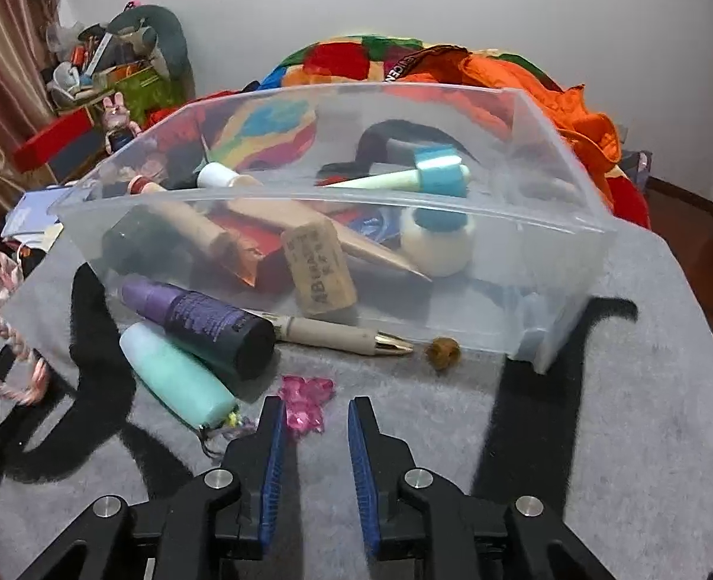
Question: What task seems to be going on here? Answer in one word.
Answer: Tidying

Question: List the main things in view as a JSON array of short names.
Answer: ["clear plastic bin", "purple bottle with black cap", "mint green bottle-shaped object", "beige pen", "pink translucent trinket", "small brown ball", "grey cloth with black markings", "multicoloured fabric", "orange fabric", "pink rabbit figure", "black gripper jaws"]

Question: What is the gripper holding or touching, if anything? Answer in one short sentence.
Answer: The gripper is open and doesn't appear to be holding anything.

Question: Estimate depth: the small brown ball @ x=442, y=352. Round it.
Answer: It's 14 centimetres away.

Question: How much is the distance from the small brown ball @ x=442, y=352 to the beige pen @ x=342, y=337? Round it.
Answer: That's roughly 4 centimetres.

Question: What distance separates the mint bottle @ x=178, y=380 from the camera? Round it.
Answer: 13 centimetres from the camera.

